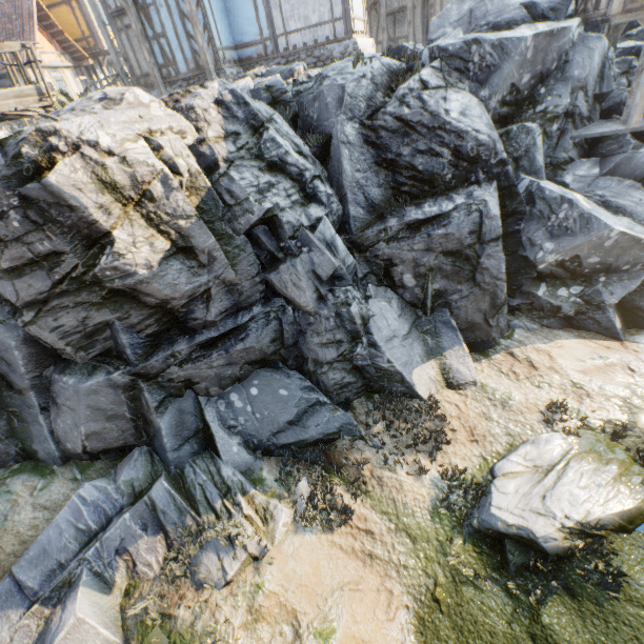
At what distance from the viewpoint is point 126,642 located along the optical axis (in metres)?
5.79

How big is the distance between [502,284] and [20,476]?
13.6 metres

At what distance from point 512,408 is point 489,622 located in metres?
4.65

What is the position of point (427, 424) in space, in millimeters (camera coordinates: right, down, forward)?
(2693, 2612, 8578)

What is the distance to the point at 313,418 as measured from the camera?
27.9ft

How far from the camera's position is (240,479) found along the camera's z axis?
789cm

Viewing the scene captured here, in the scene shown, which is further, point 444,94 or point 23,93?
point 444,94

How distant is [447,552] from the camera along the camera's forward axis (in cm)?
674

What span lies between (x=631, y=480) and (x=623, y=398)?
2.80 metres

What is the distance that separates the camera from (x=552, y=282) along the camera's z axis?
1134 cm

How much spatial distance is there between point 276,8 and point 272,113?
794cm

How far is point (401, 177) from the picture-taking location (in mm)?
9319

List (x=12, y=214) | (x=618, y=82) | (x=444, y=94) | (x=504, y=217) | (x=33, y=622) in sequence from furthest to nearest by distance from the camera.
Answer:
(x=618, y=82)
(x=504, y=217)
(x=444, y=94)
(x=33, y=622)
(x=12, y=214)

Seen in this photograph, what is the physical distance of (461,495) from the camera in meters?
7.52

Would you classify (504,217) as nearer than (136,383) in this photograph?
No

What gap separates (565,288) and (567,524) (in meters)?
7.78

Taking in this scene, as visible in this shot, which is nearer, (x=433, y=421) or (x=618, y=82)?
(x=433, y=421)

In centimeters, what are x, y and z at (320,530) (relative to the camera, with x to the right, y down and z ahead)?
(-3, 433, 697)

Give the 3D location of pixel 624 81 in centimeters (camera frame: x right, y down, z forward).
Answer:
(1101, -875, 1228)

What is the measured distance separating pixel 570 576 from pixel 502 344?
589 cm

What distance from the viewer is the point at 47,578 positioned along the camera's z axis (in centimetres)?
666

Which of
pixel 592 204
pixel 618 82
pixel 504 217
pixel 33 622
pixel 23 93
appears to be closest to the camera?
pixel 33 622

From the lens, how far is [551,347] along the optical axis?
419 inches
